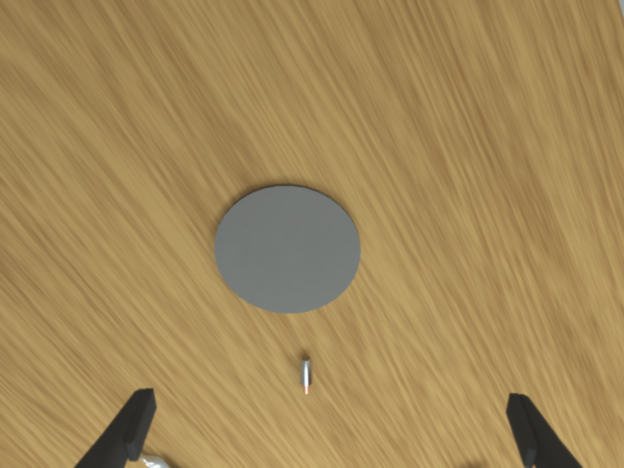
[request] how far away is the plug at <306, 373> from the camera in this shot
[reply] 46.7 centimetres
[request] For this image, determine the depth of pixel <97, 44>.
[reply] 36.3 centimetres
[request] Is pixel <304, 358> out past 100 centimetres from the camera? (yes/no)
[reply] No
